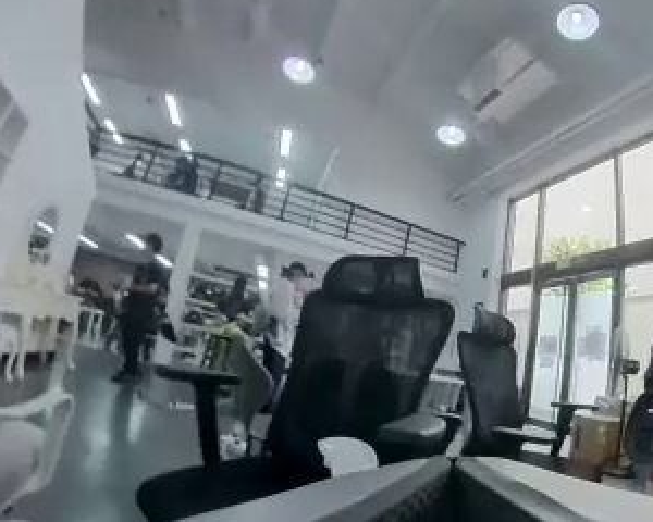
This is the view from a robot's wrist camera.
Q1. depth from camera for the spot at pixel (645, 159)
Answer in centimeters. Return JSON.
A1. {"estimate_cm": 313.2}

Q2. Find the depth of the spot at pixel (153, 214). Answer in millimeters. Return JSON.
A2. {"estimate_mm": 5749}

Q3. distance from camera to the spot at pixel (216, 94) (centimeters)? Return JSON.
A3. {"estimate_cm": 651.5}

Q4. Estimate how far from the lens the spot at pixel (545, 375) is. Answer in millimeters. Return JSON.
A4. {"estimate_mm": 4073}

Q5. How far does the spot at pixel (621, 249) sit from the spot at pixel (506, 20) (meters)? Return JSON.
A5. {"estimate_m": 3.727}

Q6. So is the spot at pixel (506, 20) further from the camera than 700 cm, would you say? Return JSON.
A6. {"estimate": false}

